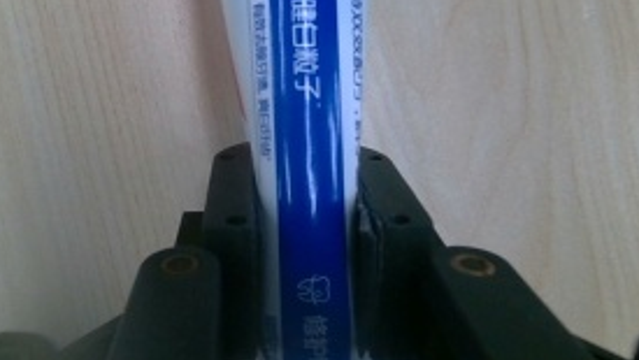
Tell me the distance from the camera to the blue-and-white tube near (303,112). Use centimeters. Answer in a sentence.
The distance from the camera to the blue-and-white tube near (303,112) is 8.0 centimeters.
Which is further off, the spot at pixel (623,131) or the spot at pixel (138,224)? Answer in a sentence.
Checking the spot at pixel (623,131) against the spot at pixel (138,224), the farther from the camera turns out to be the spot at pixel (623,131).
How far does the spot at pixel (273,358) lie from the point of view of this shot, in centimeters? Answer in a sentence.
The spot at pixel (273,358) sits 8.5 centimeters from the camera.
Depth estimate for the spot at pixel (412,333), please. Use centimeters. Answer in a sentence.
The estimated depth of the spot at pixel (412,333) from the camera is 8.2 centimeters.
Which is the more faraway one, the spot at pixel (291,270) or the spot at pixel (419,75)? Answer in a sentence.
Between the spot at pixel (291,270) and the spot at pixel (419,75), the object deeper in the scene is the spot at pixel (419,75).
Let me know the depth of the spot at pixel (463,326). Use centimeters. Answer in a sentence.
The distance between the lens and the spot at pixel (463,326) is 6.4 centimeters.
